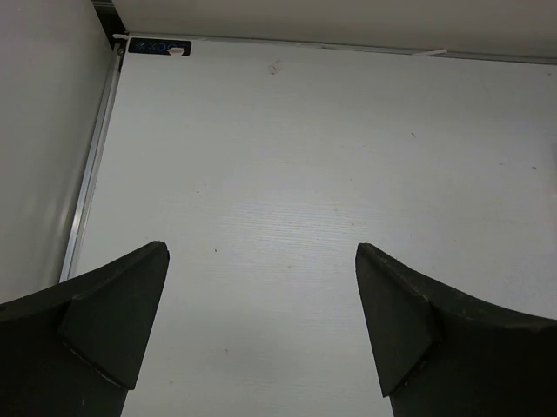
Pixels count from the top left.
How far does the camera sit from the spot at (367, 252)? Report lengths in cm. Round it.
13 centimeters.

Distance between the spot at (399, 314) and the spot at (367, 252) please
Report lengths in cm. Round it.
4 centimeters.

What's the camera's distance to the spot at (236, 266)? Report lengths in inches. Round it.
19 inches.

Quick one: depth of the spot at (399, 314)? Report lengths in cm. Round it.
10 centimeters.

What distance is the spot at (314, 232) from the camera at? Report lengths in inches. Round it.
20 inches.

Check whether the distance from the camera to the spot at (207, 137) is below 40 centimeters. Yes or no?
No.

